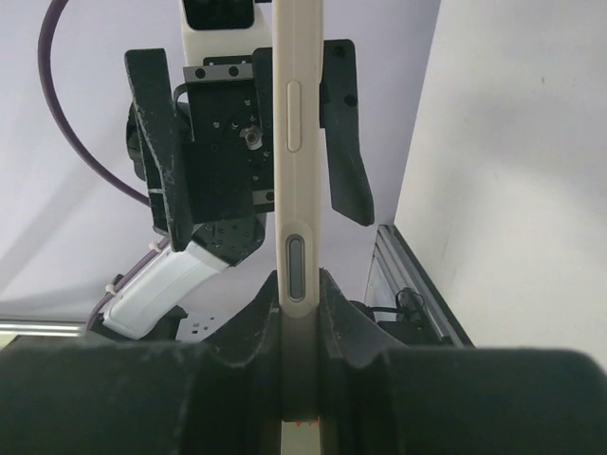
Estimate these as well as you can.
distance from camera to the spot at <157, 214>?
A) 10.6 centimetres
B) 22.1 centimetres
B
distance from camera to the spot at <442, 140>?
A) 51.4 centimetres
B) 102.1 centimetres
A
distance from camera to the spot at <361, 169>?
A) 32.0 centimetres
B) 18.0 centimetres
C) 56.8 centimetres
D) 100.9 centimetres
B
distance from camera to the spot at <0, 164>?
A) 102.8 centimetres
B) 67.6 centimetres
B
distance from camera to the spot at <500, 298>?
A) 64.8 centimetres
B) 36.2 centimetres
B
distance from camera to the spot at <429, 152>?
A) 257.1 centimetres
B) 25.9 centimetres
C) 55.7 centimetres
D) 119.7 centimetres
C
